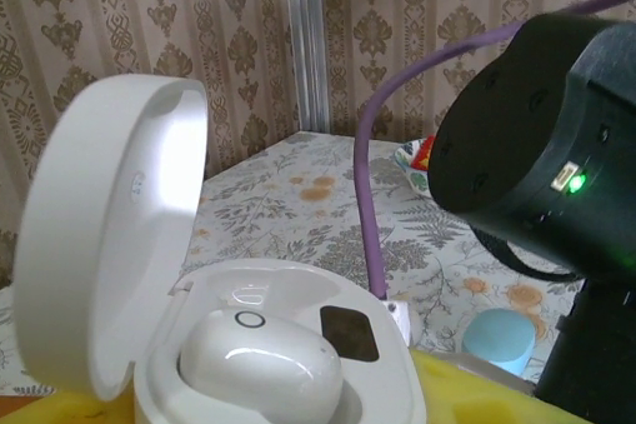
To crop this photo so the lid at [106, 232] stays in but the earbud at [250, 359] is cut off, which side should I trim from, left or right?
right

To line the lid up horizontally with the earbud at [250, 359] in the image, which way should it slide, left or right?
right

